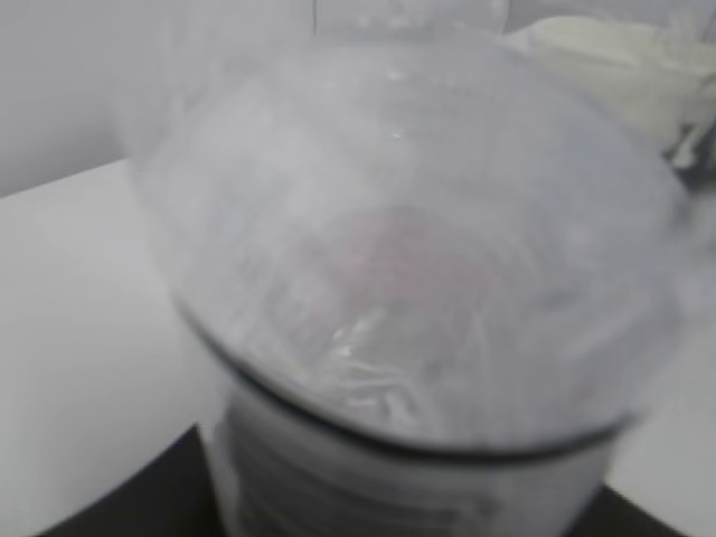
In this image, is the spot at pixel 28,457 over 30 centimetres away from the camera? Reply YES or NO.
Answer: NO
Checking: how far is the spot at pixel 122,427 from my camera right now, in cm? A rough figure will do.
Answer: 18 centimetres
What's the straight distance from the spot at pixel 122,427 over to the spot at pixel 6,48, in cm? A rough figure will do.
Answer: 23 centimetres
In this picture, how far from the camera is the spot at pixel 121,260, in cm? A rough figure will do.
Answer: 24 centimetres
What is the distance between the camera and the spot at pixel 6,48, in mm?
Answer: 292 millimetres
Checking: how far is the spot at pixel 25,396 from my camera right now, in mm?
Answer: 182 millimetres
